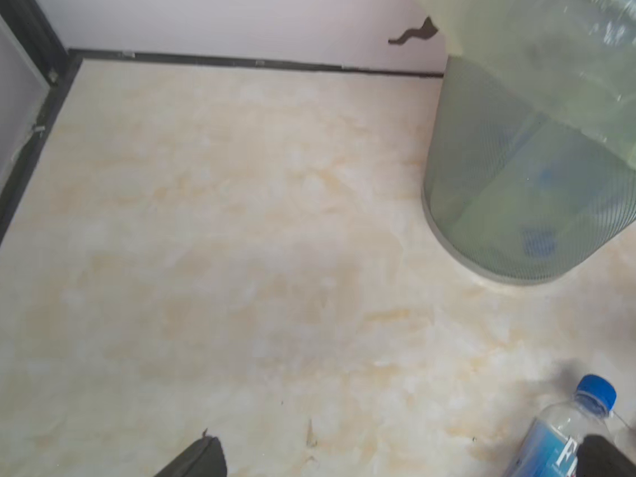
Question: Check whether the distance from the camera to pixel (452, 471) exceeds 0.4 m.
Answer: no

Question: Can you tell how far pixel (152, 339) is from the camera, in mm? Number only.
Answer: 374

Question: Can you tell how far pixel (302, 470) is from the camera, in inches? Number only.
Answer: 12.2

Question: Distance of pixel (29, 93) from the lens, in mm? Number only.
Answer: 578

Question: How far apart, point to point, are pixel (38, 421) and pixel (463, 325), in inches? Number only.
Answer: 14.4

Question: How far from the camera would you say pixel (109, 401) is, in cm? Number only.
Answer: 34.9

